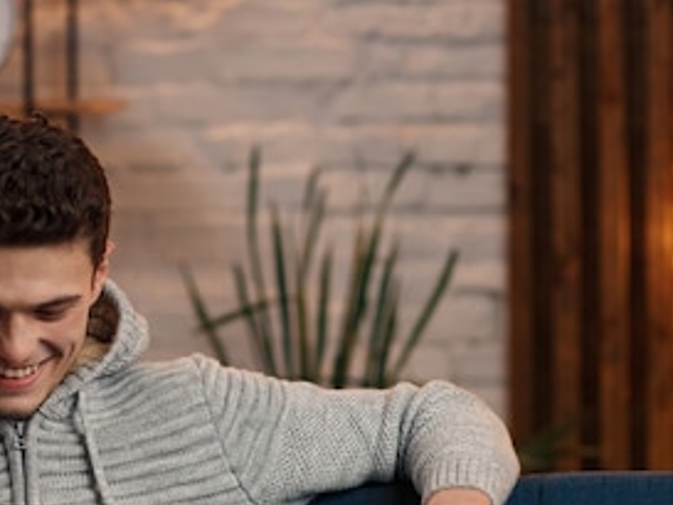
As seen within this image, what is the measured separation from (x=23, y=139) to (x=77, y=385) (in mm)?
282

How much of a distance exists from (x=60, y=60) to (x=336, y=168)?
565 mm

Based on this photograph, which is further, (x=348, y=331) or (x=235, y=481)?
(x=348, y=331)

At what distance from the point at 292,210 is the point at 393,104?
276 millimetres

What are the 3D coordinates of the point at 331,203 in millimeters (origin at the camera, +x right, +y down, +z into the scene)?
(-9, -93, 4249)

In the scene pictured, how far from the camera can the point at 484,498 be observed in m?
2.15

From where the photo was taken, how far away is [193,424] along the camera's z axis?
2255mm

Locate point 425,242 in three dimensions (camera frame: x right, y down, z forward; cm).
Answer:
(17, -2, 426)

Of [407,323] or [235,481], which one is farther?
[407,323]

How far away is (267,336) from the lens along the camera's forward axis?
4.05 metres

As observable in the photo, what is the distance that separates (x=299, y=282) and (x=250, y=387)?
1691 mm

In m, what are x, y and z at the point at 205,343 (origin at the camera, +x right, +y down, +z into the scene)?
(-0.25, 0.17, 4.28)

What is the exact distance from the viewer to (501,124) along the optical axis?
4266mm

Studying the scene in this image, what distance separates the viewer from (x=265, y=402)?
2272 millimetres

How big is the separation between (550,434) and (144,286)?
831 mm

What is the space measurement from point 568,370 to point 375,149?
0.56 m

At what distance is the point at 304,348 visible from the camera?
3.98 m

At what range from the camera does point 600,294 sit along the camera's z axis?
4.26 meters

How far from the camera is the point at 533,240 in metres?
4.29

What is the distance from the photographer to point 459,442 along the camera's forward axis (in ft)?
7.31
